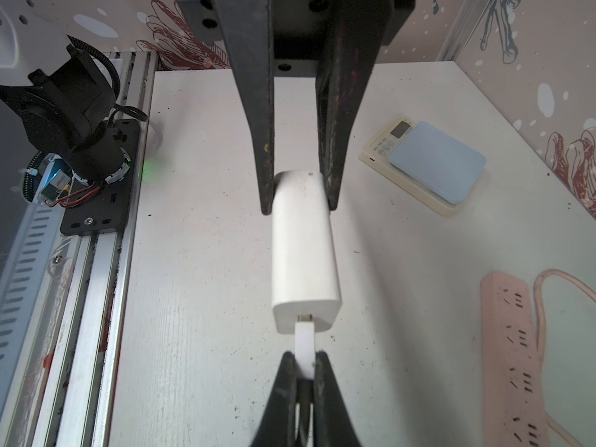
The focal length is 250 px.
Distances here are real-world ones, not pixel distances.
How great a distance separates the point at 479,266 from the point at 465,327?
0.092m

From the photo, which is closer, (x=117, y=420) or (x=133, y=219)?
(x=117, y=420)

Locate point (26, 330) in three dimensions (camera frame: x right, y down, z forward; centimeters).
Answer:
(-28.7, 10.6, 27.0)

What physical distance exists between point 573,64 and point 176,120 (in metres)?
0.727

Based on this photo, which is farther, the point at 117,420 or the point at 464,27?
the point at 464,27

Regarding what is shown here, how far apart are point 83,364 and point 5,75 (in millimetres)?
259

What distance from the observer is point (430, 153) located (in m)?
0.406

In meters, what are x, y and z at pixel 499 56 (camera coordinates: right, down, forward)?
(0.465, -0.358, 0.564)

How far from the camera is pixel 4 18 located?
20.4 cm

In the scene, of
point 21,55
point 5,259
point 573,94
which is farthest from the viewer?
point 573,94

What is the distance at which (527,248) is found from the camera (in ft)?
1.209

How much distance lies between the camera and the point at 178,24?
511 millimetres

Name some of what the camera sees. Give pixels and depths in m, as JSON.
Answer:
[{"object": "electronic scale", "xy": [422, 162], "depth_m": 0.395}, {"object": "white USB plug", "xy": [305, 341], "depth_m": 0.093}, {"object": "pink power strip", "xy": [512, 348], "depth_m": 0.270}, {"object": "white charger adapter", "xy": [305, 263], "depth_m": 0.093}]

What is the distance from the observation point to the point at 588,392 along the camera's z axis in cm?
27.9

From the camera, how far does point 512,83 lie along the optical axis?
1.788 feet

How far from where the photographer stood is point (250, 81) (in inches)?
3.69

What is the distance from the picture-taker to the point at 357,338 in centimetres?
29.0

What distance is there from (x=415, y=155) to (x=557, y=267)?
0.823ft
